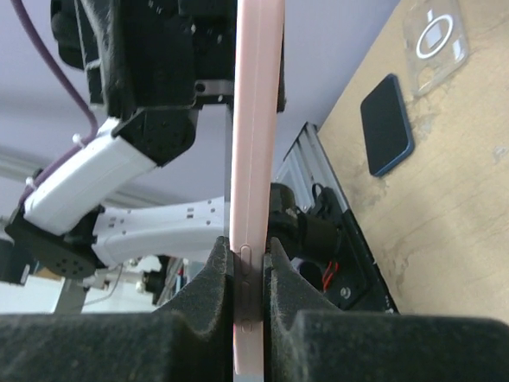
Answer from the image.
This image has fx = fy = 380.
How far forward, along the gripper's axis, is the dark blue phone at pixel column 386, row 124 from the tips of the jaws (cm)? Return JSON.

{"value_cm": 31.2}

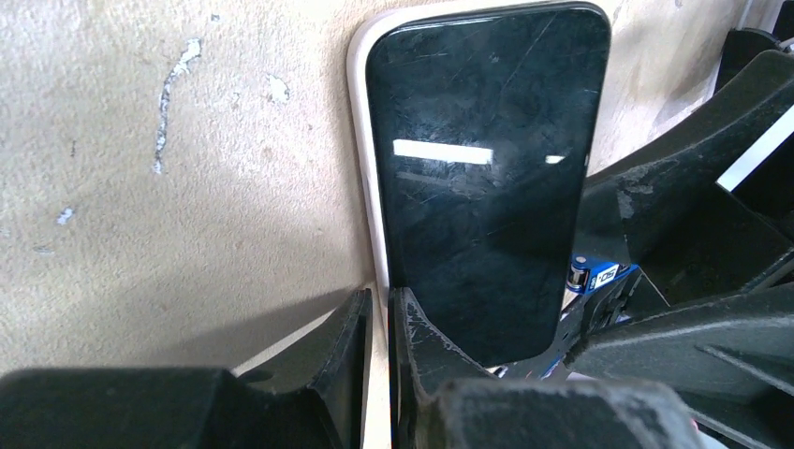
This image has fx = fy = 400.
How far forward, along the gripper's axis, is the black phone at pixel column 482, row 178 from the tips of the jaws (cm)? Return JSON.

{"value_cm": 1.9}

